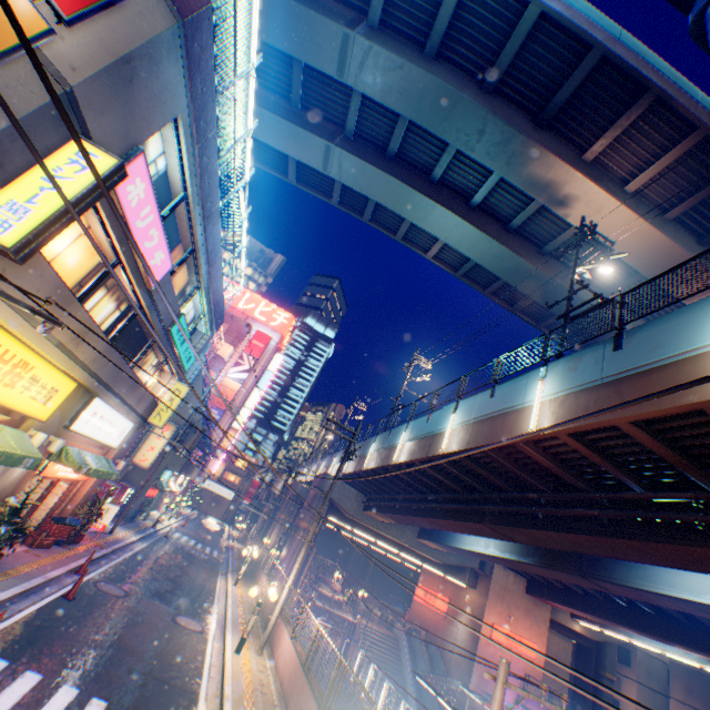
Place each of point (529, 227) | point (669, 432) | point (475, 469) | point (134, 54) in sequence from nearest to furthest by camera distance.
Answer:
1. point (134, 54)
2. point (669, 432)
3. point (475, 469)
4. point (529, 227)

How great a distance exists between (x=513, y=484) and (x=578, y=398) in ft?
21.9

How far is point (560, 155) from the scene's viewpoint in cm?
1686

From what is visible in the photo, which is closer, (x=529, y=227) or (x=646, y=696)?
(x=529, y=227)

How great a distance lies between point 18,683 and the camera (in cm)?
696

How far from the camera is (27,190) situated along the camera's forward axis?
5.84 m

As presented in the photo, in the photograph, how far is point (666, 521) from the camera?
368 inches

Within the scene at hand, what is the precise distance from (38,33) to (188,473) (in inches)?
1319

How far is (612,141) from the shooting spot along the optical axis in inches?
655

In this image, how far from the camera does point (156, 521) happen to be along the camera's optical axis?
1109 inches

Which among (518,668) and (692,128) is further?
(518,668)

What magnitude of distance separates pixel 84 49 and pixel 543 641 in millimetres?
44121

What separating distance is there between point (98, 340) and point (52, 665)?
7.82 meters

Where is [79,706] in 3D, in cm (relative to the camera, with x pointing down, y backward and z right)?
(708, -716, -556)

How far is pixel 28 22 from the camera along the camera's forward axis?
5273mm

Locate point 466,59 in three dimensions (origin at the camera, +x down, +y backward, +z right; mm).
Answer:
(-13611, -16344, 5133)

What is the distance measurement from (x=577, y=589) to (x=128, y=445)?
1289 inches

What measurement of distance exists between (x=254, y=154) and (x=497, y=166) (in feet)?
56.6

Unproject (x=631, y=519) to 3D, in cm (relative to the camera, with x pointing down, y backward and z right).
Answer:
(471, -1015, 791)

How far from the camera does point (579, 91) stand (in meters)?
15.7

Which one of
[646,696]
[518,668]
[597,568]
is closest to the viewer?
[597,568]

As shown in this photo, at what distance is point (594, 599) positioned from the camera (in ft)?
85.8

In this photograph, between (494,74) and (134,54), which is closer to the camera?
(134,54)
